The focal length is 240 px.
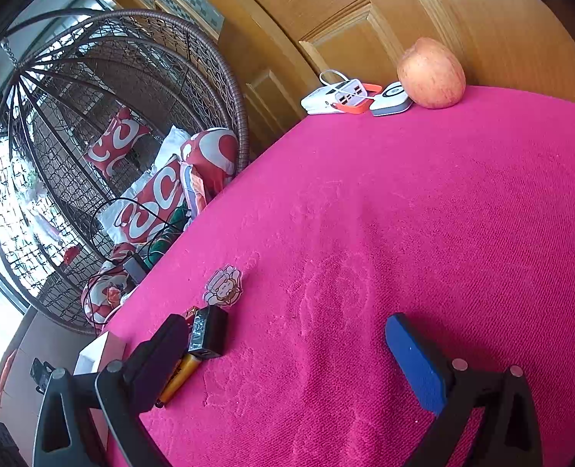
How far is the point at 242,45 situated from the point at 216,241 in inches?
21.73

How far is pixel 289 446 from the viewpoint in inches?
3.55

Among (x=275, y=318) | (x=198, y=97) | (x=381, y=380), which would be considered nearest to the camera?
(x=381, y=380)

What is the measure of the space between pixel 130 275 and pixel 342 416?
61.2cm

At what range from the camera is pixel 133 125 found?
775 millimetres

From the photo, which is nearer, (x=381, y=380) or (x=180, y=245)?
(x=381, y=380)

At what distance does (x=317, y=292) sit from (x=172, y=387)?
0.527 feet

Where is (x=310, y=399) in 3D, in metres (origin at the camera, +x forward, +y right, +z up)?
(0.107, 0.013, -0.091)

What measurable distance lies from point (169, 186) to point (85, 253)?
48.3cm

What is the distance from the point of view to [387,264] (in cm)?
13.9

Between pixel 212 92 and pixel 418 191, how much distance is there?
70.0 centimetres

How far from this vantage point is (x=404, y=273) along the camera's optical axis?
127 mm

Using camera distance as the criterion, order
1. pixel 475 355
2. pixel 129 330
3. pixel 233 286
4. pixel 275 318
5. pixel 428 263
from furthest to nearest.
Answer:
pixel 129 330 → pixel 233 286 → pixel 275 318 → pixel 428 263 → pixel 475 355

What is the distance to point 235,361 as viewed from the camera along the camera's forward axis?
0.158 meters

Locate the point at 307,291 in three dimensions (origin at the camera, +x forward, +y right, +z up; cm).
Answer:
(16.4, 1.4, -4.1)

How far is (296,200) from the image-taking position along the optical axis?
0.263 metres

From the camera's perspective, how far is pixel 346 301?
5.50 inches

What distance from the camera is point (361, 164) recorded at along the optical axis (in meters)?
0.229

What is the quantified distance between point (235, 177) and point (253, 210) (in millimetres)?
194

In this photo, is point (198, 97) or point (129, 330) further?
point (198, 97)

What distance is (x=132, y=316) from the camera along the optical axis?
372mm

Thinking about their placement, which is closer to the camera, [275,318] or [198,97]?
[275,318]

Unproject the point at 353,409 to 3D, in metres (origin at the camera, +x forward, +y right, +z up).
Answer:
(0.090, 0.033, -0.087)
